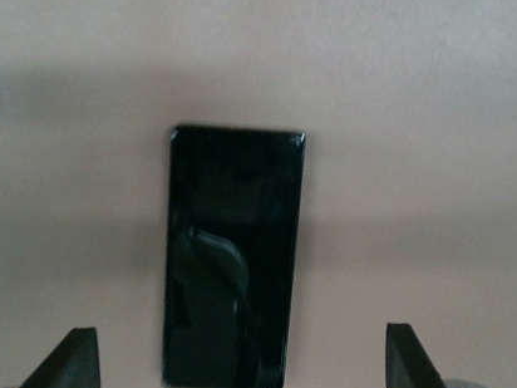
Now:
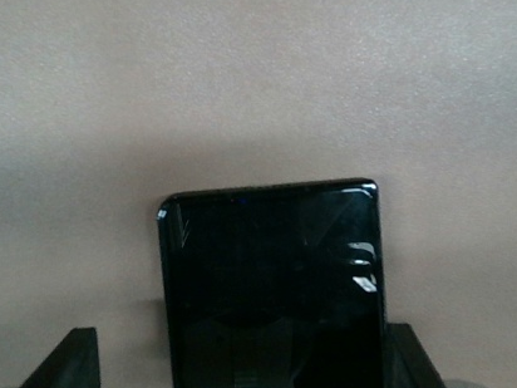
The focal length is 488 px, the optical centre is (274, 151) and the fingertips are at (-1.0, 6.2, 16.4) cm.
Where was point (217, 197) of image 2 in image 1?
[208, 130]
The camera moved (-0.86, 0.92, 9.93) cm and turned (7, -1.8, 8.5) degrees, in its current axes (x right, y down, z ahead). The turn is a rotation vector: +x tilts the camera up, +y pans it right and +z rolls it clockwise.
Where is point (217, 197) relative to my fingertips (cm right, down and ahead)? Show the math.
In image 1: (208, 130)
Lens distortion: small
With the camera's turn undone = (208, 130) rotated by (-7, 1.8, -8.5) degrees = (225, 198)
Parallax in x = 225 − 217 = 8 px, too small to triangulate
Depth ≈ 15.6 cm
Right of the camera = (x − centre x) × depth / focal length = (217 − 274) × 15.6 / 488 = -1.8 cm
Down from the camera = (y − centre y) × depth / focal length = (197 − 151) × 15.6 / 488 = 1.5 cm
From the fingertips = (right, down, depth) − fingertips = (-1.8, 1.5, 15.6) − (-1.0, 6.2, 16.4) = (-0.8, -4.7, -0.8) cm
If I closed now, would that point be between the fingertips? no
